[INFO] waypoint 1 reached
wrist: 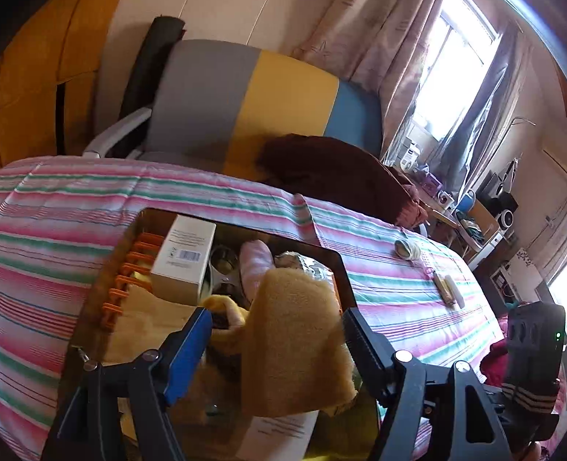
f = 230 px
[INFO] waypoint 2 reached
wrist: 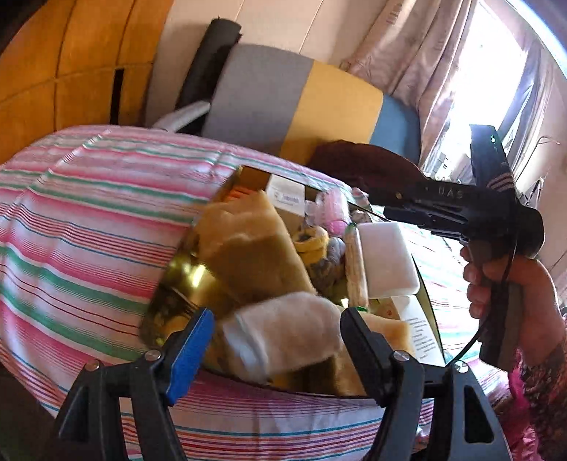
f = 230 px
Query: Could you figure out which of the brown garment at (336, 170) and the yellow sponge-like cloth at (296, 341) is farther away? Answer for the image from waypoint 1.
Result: Probably the brown garment.
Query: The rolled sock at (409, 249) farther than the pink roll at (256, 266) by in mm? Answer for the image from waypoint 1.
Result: by 239 mm
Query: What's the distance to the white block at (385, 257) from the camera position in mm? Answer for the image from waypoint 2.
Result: Maybe 225 mm.
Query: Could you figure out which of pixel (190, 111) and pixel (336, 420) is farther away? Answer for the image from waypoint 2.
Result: Pixel (190, 111) is more distant.
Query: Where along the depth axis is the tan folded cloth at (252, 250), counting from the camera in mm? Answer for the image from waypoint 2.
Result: Around 137 mm.
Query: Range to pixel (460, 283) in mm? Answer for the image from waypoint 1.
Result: Close to 578 mm.
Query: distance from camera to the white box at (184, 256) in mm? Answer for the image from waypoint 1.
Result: Depth: 208 mm.
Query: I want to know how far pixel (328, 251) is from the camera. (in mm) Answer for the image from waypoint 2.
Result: I'd say 213 mm.
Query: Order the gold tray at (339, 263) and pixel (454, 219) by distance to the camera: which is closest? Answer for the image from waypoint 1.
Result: The gold tray at (339, 263) is in front.
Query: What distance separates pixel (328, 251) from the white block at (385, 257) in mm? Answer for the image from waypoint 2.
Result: Estimated: 70 mm.
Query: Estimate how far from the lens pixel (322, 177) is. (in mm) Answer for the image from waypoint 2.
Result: 523 mm, roughly.
